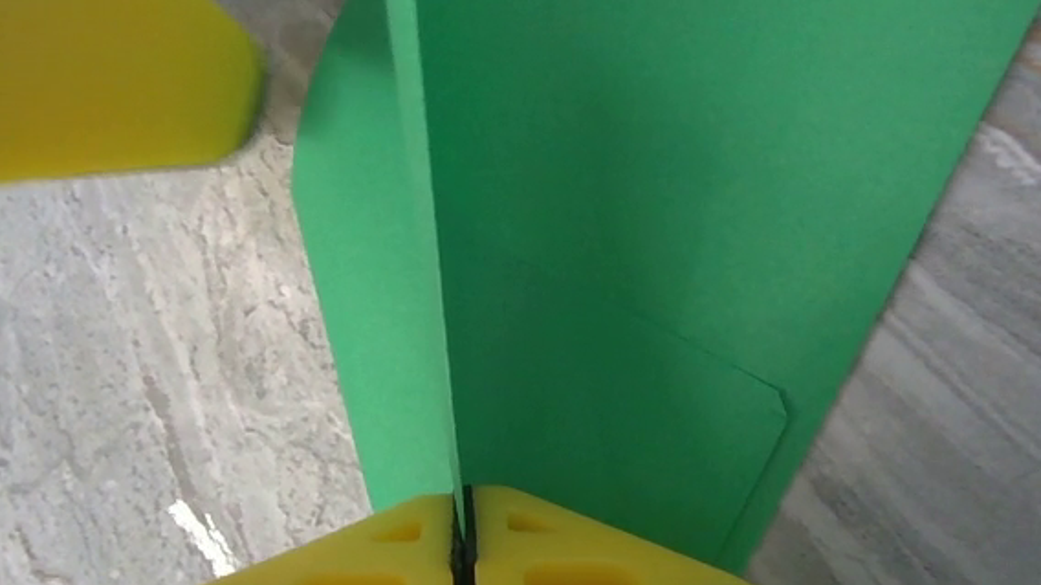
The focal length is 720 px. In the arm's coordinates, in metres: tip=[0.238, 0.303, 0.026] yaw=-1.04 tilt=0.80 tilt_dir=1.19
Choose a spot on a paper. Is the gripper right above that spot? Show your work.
Paper: pixel (657, 143)
Going straight down, the gripper lands at: (504, 511)
Offset right in the picture ≈ 0.027 m
Offset up in the picture ≈ 0.049 m
Picture right, in the arm's axes = (cos(yaw), sin(yaw)) = (cos(-1.04), sin(-1.04)) = (0.506, -0.862)
Picture up, in the arm's axes = (-sin(yaw), cos(yaw)) = (0.862, 0.506)
Move = offset right × picture right + offset up × picture up = 0.027 × (0.506, -0.862) + 0.049 × (0.862, 0.506) = (0.056, 0.002) m
Target = tip + move = (0.238, 0.303) + (0.056, 0.002) = (0.294, 0.305) m
Distance to move = √(0.056² + 0.002²) = 0.056 m
Lined up (within 0.02 m)? 0.056 ≥ 0.02, so no
